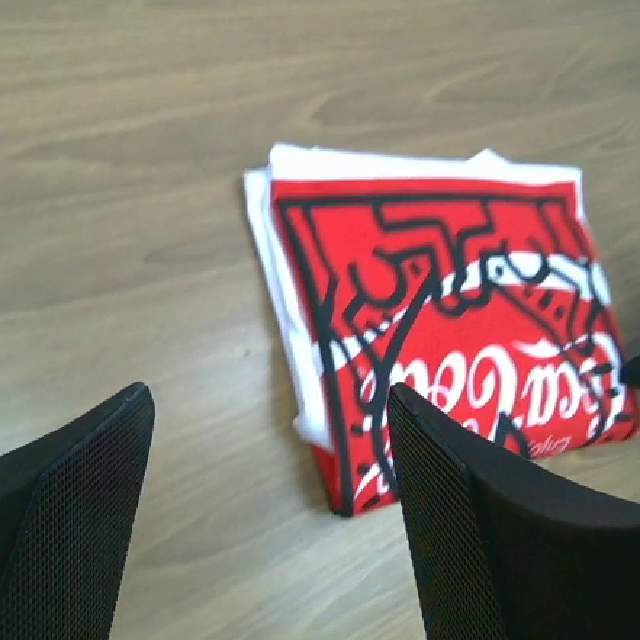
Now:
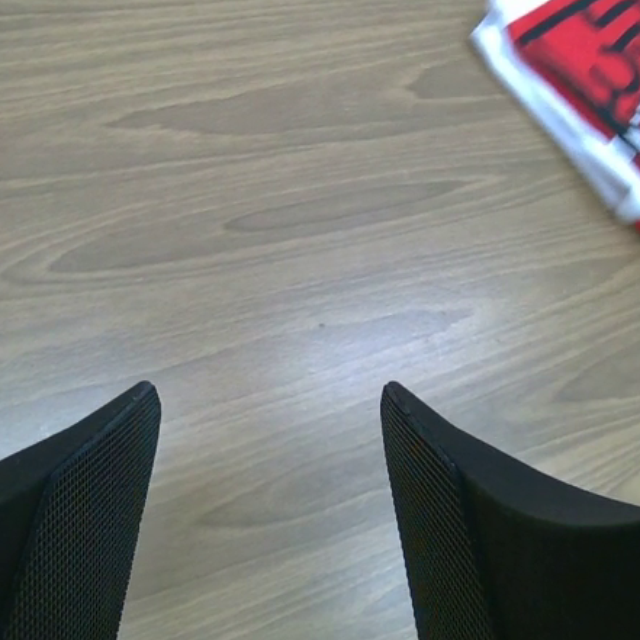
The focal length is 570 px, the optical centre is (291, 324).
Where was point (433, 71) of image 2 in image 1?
[335, 101]
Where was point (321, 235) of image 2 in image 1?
[240, 264]
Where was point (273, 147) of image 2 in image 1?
[187, 177]
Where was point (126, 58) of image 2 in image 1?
[28, 87]
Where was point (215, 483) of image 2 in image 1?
[152, 522]
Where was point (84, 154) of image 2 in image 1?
out of view
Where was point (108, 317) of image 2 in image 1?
[26, 360]
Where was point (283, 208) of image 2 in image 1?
[201, 238]
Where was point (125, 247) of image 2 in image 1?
[40, 285]
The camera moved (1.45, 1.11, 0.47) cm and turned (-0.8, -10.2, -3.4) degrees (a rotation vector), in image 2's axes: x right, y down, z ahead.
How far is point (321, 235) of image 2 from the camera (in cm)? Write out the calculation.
Match in image 1: (240, 264)
Lens distortion: small
Without the rotation = (240, 264) rotated by (0.8, 10.2, 3.4) degrees = (346, 256)
Disparity in x = 346 - 321 = 25 px
Pixels from centre = 346 - 291 = 55 px
Depth = (focal length * move right - pixels from centre * move ahead) / disparity = (570 * 1.45 - 55 * 0.47) / 25 = (826.5 - 25.85) / 25 = 800.65 / 25 = 32.0 cm
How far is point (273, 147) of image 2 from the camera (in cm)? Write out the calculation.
Match in image 1: (187, 177)
Lens distortion: small
Without the rotation = (187, 177) rotated by (0.8, 10.2, 3.4) degrees = (298, 168)
Disparity in x = 298 - 273 = 25 px
Pixels from centre = 298 - 291 = 7 px
Depth = (focal length * move right - pixels from centre * move ahead) / disparity = (570 * 1.45 - 7 * 0.47) / 25 = (826.5 - 3.29) / 25 = 823.21 / 25 = 32.9 cm
